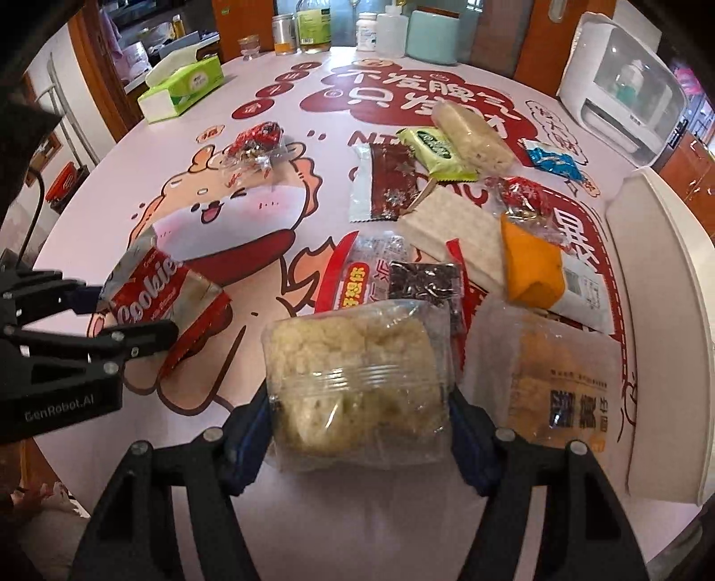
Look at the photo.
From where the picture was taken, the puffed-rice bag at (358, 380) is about 94 millimeters away.
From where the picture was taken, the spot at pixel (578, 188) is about 215 millimeters away.
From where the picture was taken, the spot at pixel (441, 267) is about 136 millimeters away.
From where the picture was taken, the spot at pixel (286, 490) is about 112 millimeters away.
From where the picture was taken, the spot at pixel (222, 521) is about 41 millimeters away.
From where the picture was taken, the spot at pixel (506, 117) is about 269 millimeters away.
